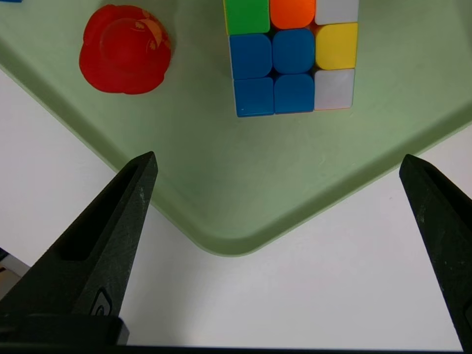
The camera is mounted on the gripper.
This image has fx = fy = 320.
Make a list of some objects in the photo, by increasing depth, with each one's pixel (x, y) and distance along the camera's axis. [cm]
1. colorful rubik's cube: [287, 56]; 13.9 cm
2. red plastic toy: [125, 49]; 14.9 cm

